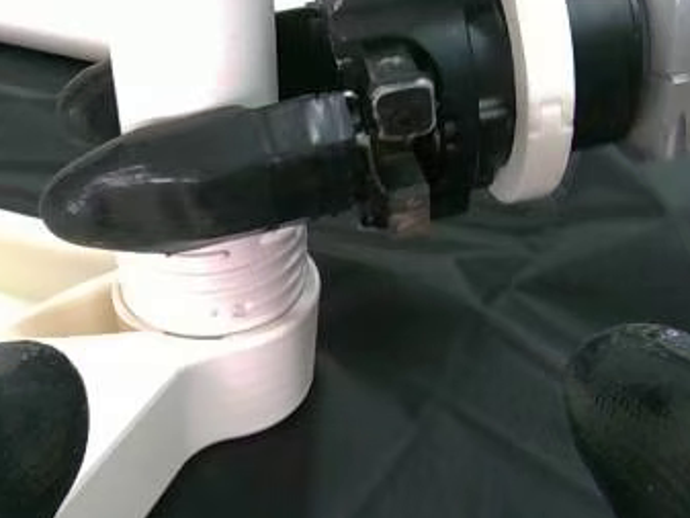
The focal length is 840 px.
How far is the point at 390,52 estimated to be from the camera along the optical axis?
0.579ft

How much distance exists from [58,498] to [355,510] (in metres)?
0.126

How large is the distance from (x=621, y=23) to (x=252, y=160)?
0.271ft

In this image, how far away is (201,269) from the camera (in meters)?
0.195

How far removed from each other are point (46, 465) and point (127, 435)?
9.7 cm

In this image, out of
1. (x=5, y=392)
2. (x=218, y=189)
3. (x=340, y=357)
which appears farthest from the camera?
(x=340, y=357)

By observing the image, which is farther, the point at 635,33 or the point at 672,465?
the point at 635,33

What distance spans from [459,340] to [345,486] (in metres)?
0.066

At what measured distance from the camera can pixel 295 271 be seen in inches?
8.38

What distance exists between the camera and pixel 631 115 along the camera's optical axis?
0.195 m

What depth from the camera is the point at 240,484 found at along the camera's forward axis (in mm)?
210

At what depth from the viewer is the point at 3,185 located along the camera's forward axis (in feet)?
1.039

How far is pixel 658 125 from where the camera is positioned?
19.4 cm

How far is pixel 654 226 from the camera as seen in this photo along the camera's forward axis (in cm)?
31.6

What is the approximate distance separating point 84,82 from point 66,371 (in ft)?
0.500

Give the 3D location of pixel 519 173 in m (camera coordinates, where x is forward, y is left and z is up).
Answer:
(0.184, -0.037, 0.018)

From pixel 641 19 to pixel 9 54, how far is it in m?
0.355

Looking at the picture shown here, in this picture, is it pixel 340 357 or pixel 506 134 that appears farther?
pixel 340 357

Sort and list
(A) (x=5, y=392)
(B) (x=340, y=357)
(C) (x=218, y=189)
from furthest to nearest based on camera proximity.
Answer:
1. (B) (x=340, y=357)
2. (C) (x=218, y=189)
3. (A) (x=5, y=392)

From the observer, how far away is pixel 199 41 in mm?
177

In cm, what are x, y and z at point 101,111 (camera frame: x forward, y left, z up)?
(22.2, 6.6, 4.0)

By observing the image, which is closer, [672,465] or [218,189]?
[672,465]

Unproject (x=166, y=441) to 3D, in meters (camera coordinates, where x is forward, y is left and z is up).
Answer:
(0.197, 0.043, -0.044)
